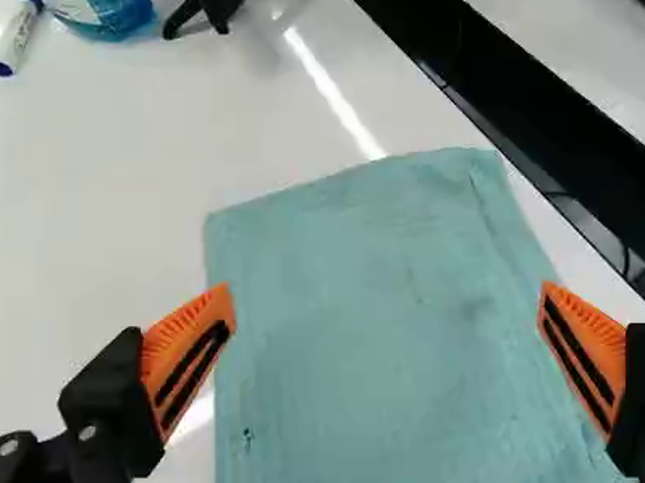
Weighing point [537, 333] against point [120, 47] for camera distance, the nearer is point [537, 333].
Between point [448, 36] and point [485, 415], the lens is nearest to point [485, 415].
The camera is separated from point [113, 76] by 35 centimetres.
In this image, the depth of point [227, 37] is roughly 36 centimetres.
